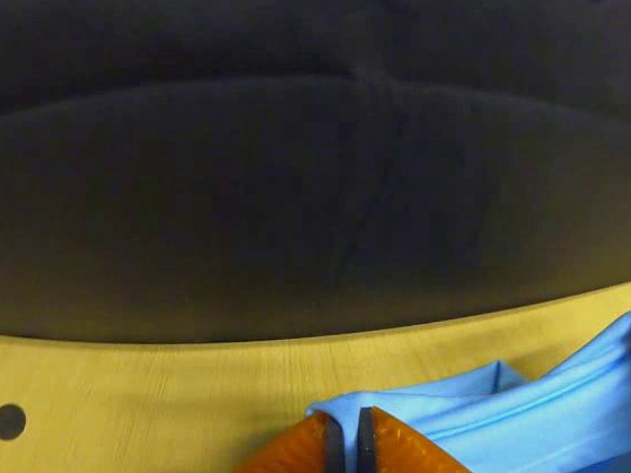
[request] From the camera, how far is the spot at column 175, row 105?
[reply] 13.9 cm.
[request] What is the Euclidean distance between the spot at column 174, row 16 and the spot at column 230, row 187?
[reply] 9.7 cm.
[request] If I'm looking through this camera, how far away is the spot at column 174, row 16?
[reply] 11.0 cm.
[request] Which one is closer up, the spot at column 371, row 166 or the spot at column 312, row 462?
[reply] The spot at column 312, row 462.
